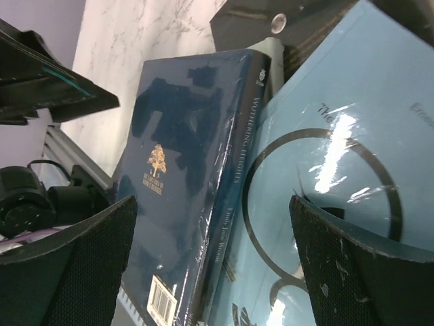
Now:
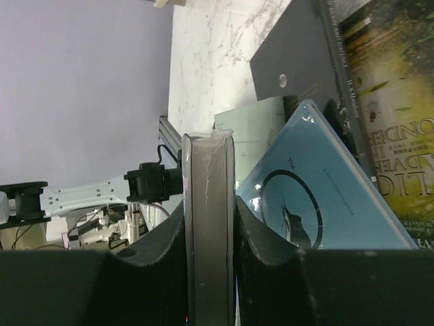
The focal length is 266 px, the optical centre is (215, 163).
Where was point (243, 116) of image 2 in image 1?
hidden
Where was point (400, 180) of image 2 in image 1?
out of view
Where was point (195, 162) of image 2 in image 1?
moved
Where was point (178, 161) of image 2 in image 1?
[72, 179]
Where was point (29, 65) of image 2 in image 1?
out of view
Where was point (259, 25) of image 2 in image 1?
out of view
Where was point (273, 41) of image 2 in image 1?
out of view
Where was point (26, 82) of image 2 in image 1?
out of view
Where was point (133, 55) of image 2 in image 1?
hidden
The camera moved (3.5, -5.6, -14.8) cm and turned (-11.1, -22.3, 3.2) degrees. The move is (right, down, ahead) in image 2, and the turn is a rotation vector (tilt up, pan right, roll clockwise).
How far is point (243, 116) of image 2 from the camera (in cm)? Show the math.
Same point in image 1: hidden, so can't triangulate
Depth ≈ 34.7 cm
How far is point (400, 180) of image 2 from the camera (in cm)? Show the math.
Same point in image 1: out of view, so can't triangulate
Depth ≈ 20.8 cm
